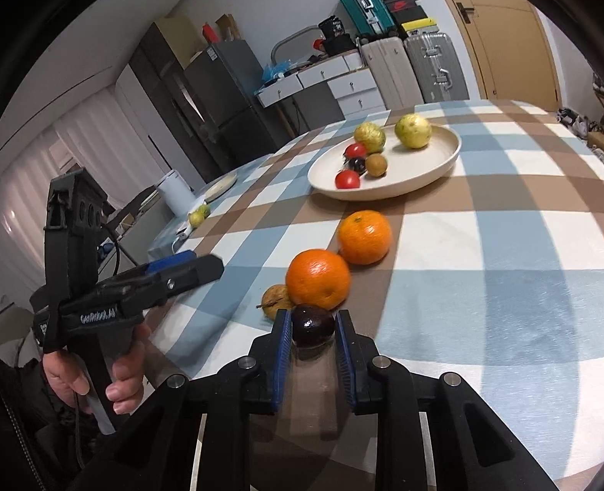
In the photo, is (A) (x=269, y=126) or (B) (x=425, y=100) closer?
(B) (x=425, y=100)

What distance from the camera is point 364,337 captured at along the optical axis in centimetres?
9.2

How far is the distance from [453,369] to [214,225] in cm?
41.6

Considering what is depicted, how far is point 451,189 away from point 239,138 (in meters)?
2.372

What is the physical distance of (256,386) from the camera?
6.8 centimetres

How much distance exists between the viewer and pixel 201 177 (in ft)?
9.617

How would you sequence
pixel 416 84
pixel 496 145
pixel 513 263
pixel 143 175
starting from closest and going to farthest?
pixel 513 263, pixel 496 145, pixel 416 84, pixel 143 175

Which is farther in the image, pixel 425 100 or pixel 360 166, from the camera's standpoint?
pixel 425 100

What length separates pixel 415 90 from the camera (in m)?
1.270

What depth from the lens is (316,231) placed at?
0.796ft

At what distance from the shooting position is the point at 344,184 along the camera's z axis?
0.242 metres

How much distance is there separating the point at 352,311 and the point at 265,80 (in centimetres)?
232.6

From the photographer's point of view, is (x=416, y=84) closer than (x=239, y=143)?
Yes

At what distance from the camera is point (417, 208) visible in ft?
0.642

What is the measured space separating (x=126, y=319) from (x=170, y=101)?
120.53 inches

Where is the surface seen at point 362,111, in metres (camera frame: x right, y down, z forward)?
(0.459, -1.054, 1.581)

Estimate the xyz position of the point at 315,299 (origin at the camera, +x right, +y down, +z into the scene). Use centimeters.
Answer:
(0.8, 3.3, 14.1)

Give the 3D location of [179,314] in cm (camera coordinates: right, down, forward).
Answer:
(-15.0, 8.1, 25.0)

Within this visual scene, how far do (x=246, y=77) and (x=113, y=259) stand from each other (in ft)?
6.190

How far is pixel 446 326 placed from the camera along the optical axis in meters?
0.111

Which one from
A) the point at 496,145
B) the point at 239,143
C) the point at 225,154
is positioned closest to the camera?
the point at 496,145

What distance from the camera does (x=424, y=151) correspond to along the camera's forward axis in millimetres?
262
